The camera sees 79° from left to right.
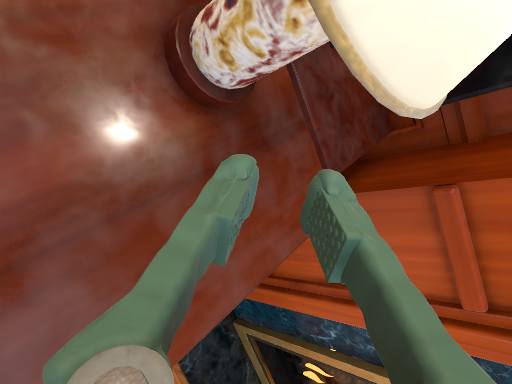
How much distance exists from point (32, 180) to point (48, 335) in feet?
0.39

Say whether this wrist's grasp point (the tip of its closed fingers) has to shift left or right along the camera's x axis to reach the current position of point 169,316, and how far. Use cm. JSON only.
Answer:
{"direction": "left", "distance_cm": 3.0}

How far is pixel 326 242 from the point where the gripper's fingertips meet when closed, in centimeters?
3.3

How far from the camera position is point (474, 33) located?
15.8 cm

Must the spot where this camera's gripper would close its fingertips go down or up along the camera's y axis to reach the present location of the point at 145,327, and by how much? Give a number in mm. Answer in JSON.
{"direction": "down", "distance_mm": 28}

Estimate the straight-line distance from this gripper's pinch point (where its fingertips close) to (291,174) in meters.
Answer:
0.31

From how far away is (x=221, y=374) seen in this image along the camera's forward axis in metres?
1.19

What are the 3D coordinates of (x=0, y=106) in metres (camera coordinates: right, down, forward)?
(-0.191, -0.064, 0.231)

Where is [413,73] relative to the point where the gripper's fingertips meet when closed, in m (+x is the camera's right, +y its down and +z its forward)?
(0.075, -0.065, 0.033)

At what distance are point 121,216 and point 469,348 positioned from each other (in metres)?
0.66

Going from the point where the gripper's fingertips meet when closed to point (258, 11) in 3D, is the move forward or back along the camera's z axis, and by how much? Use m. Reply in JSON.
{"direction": "forward", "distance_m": 0.106}

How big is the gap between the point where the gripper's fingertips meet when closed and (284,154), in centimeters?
30.8

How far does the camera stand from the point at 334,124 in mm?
605

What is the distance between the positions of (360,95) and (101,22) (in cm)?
55.1

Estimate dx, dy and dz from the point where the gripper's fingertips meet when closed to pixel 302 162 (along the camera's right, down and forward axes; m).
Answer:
(0.059, -0.044, 0.327)

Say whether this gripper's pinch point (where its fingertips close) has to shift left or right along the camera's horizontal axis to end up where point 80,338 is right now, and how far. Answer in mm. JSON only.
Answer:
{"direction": "left", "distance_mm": 44}

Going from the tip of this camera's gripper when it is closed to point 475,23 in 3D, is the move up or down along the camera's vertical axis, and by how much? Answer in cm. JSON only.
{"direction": "up", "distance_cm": 8.3}

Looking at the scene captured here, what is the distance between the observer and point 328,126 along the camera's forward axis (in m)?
0.59

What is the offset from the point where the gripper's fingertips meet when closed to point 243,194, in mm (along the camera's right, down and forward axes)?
(-15, 1, -26)

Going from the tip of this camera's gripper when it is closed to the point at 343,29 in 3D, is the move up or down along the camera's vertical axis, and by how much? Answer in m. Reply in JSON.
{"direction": "up", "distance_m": 0.076}
